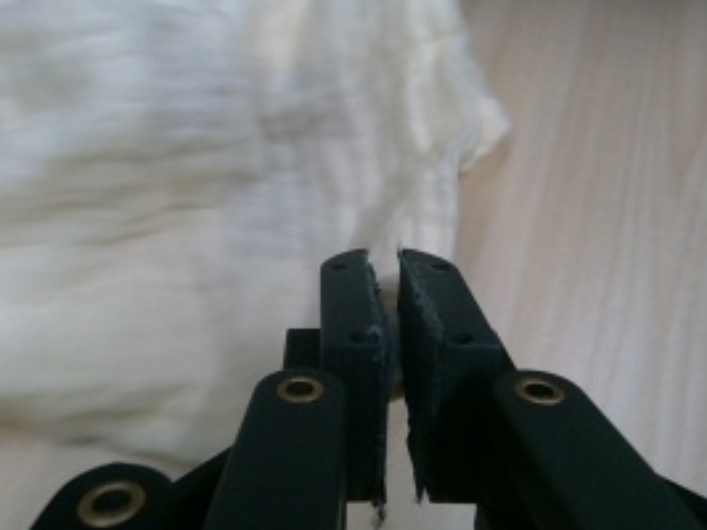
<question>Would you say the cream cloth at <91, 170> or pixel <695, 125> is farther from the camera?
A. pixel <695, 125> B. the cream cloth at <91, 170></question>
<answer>A.</answer>
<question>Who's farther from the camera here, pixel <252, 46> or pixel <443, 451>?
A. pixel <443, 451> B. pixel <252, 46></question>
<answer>B.</answer>
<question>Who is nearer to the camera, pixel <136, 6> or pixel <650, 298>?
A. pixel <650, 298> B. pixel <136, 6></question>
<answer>A.</answer>
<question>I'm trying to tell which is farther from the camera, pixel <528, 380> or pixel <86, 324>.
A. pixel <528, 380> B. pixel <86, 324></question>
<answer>B.</answer>
